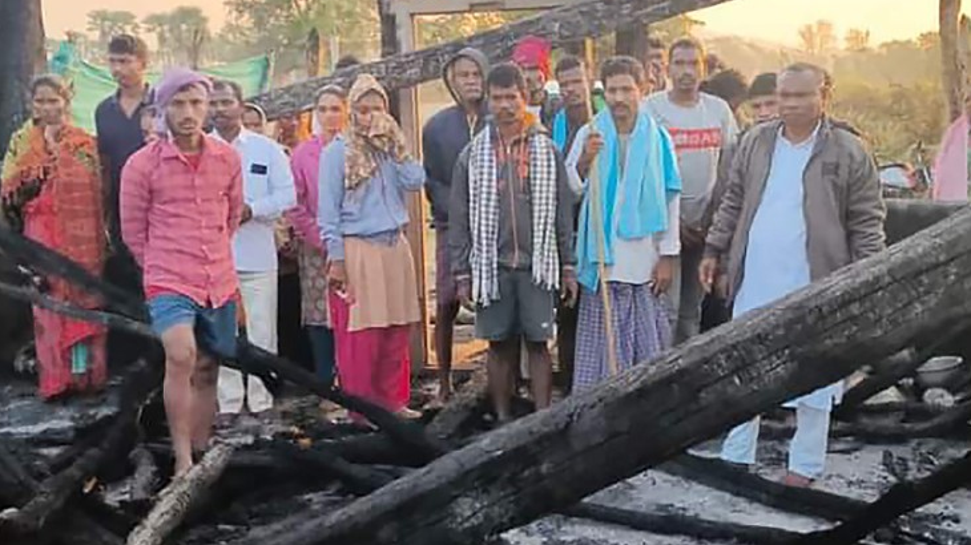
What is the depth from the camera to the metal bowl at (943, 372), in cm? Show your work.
Opposite edges: (915, 372), (970, 371)
Real size across the view ≈ 32.7 cm
Size in the image = √((970 - 915)² + (372 - 371)²) = 55 px
Focal length ≈ 1230 px
Distance = focal length · real size / size in the image = 1230 · 32.7 / 55 = 731.3 cm
